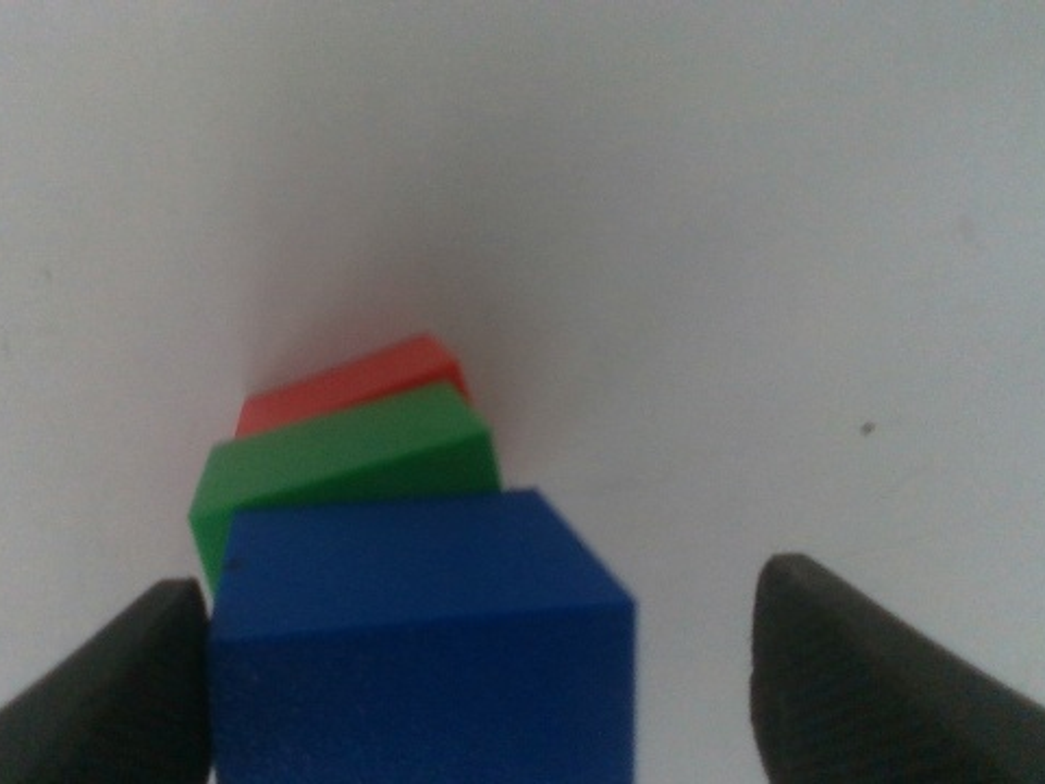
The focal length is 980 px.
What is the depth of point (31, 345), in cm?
22.8
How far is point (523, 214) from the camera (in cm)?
24.5
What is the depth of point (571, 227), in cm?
24.7
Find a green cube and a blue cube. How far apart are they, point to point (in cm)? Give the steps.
Green cube: pixel (403, 447), depth ≈ 17.3 cm
Blue cube: pixel (423, 639), depth ≈ 11.9 cm
Difference in the image plane ≈ 2.1 cm
Depth difference = 17.3 - 11.9 = 5.4 cm
Distance = sqrt(difference in the image plane^2 + depth difference^2) = sqrt(2.1^2 + 5.4^2) = 5.8 cm
